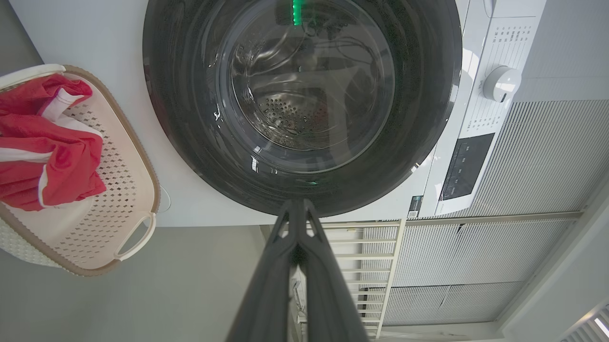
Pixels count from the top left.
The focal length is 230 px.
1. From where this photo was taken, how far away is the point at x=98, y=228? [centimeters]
Around 42.9 centimeters.
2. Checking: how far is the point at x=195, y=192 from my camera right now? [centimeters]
Around 52.5 centimeters.
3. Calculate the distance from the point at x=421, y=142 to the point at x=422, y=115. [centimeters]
Around 4.7 centimeters.
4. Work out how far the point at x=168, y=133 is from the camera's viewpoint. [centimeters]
Around 40.6 centimeters.
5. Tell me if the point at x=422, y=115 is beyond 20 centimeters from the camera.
Yes.
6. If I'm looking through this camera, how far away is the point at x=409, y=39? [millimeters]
Around 330 millimeters.
